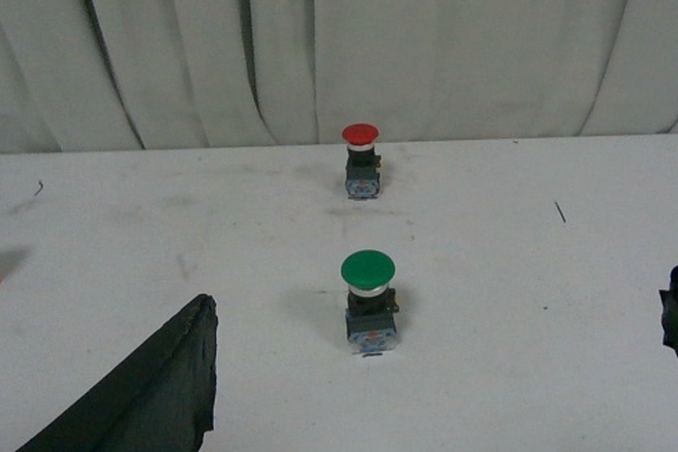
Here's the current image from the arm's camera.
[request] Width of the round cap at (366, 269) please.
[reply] 3.7 cm
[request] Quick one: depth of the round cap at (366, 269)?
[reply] 39.0 cm
